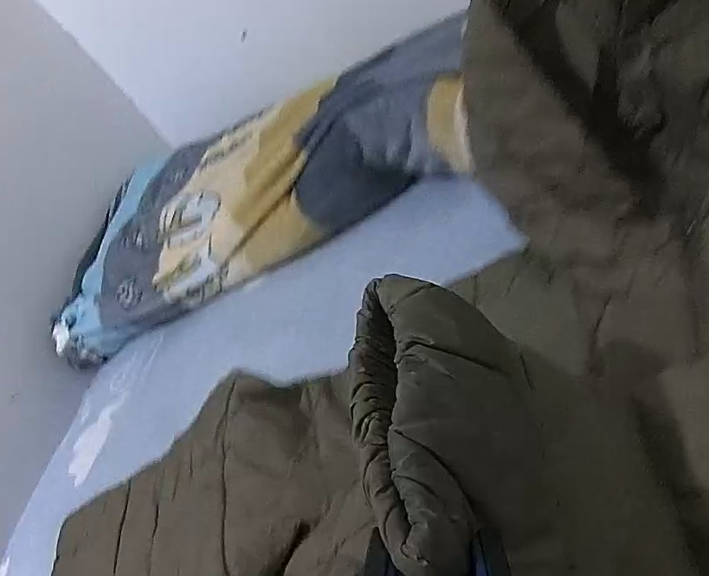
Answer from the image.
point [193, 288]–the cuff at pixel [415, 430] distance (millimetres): 667
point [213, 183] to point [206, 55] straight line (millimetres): 458
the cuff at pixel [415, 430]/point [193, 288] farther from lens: point [193, 288]
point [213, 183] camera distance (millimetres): 781
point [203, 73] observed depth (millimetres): 1085
